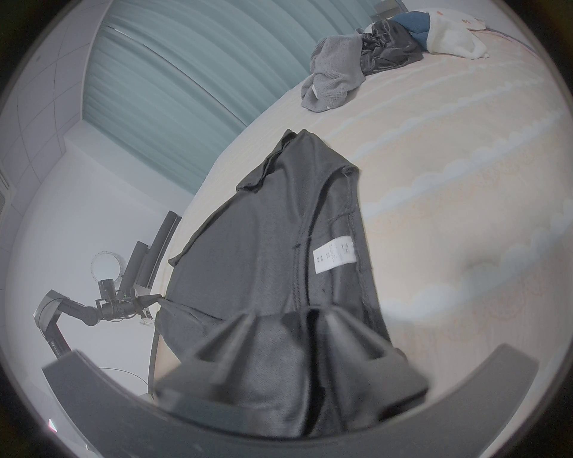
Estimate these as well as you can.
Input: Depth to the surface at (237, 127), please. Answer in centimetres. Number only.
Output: 138.4
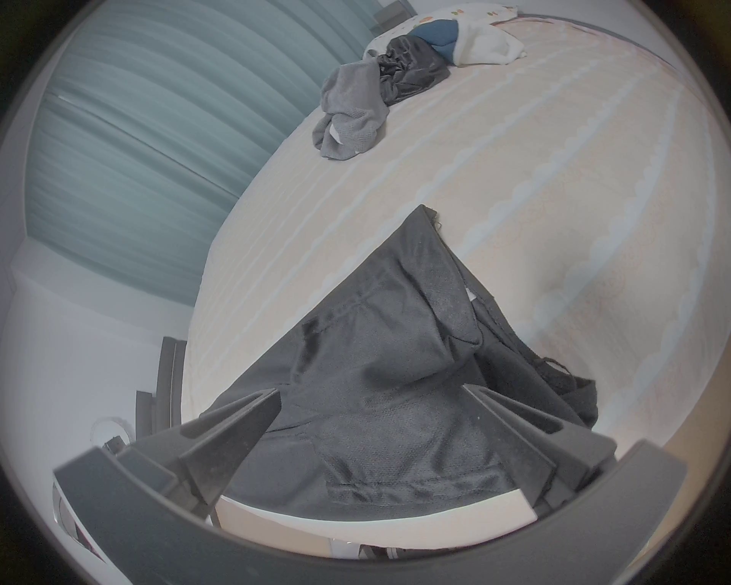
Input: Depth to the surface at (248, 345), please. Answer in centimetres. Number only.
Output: 31.1
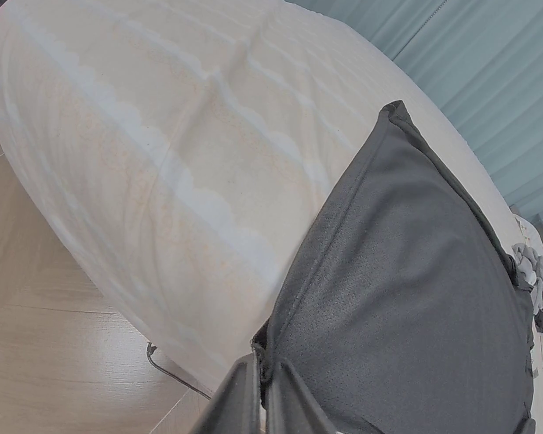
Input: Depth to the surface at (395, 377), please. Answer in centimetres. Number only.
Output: 10.4
